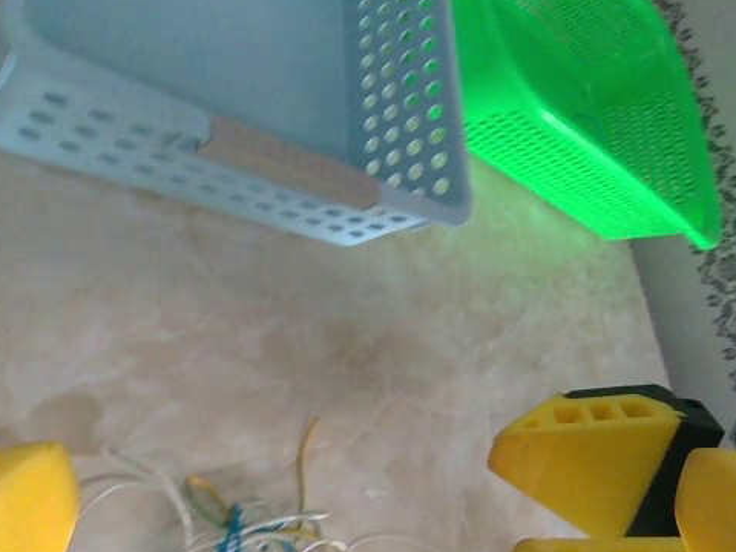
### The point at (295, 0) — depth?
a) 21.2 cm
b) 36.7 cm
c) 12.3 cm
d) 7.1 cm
b)

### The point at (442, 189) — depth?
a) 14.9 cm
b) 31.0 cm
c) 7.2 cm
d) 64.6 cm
b)

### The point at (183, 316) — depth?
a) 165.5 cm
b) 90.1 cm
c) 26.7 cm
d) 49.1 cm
c)

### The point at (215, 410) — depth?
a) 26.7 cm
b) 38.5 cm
a)

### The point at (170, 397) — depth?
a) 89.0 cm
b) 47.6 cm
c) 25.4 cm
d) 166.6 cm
c)

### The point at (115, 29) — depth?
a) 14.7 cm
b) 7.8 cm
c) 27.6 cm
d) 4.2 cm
c)

